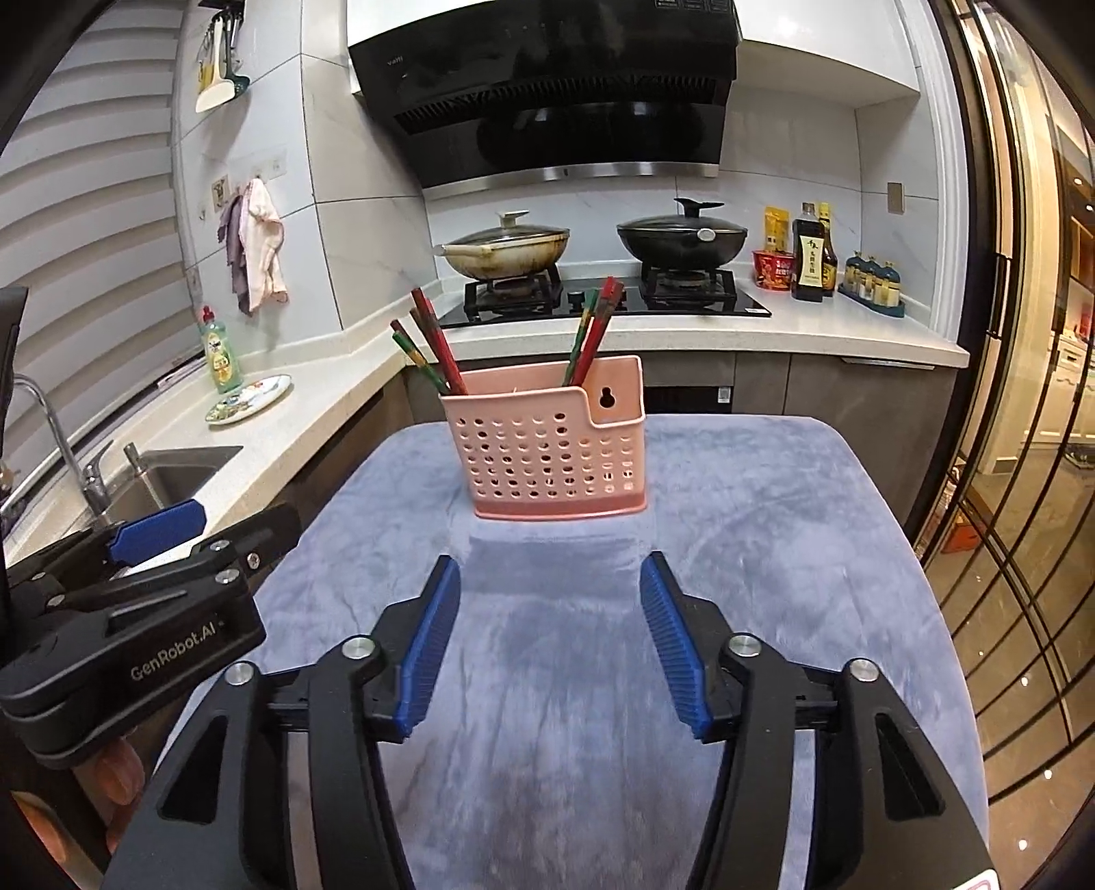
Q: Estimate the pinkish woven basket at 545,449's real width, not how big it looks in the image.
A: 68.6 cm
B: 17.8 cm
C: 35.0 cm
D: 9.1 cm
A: B
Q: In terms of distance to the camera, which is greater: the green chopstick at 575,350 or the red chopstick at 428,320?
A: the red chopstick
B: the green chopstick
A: B
